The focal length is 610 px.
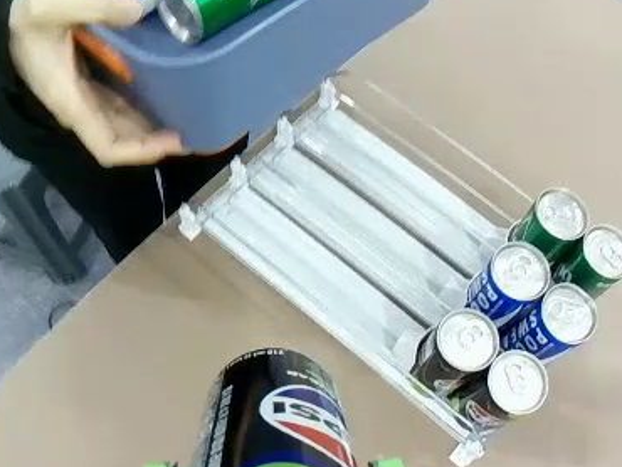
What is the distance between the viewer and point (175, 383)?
0.56 metres

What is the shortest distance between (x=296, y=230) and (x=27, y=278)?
3.840 ft

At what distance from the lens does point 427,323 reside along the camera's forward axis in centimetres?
59.3

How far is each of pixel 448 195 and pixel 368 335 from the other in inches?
7.37

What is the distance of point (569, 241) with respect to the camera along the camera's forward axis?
493 millimetres

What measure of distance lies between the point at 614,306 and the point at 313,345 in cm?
34.4

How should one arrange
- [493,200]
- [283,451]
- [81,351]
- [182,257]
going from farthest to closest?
1. [493,200]
2. [182,257]
3. [81,351]
4. [283,451]

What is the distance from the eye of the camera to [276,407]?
145mm

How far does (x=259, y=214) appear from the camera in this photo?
64.0 centimetres

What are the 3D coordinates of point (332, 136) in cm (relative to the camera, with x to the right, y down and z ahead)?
(2.5, -11.1, 68.9)

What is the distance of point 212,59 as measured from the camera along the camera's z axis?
322 mm

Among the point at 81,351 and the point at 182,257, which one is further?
the point at 182,257

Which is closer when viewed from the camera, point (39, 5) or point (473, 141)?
point (39, 5)

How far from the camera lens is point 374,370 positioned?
1.889ft

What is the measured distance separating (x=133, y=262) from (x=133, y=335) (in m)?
0.08

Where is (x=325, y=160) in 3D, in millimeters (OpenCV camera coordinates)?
(16, -82, 675)

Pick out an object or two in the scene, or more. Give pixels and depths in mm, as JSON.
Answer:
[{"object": "dispenser", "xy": [358, 207], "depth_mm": 649}, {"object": "black-and-green can", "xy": [284, 434], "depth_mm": 133}]

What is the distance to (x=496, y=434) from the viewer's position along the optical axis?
55.3 centimetres
